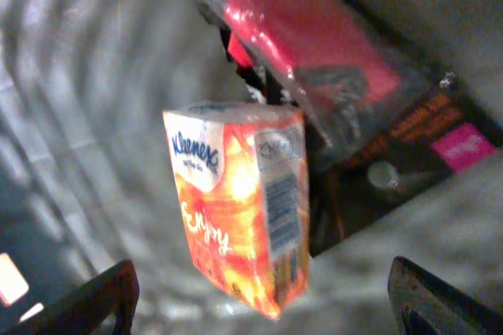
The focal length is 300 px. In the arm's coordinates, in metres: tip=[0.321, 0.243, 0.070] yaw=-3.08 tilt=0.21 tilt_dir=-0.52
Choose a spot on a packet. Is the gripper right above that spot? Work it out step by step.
Packet: pixel (237, 140)
Spot straight below the gripper: (263, 269)
Offset right in the picture ≈ -0.007 m
Offset up in the picture ≈ 0.043 m
Picture right, in the arm's axes = (cos(yaw), sin(yaw)) = (cos(-3.08), sin(-3.08)) = (-0.998, -0.062)
Picture up, in the arm's axes = (-sin(yaw), cos(yaw)) = (0.062, -0.998)
Move = offset right × picture right + offset up × picture up = -0.007 × (-0.998, -0.062) + 0.043 × (0.062, -0.998) = (0.010, -0.042) m
New position = tip + move = (0.321, 0.243) + (0.010, -0.042) = (0.331, 0.201) m
Distance to move = √(0.010² + (-0.042)²) = 0.043 m
Lined up (within 0.02 m)? 0.043 ≥ 0.02, so no
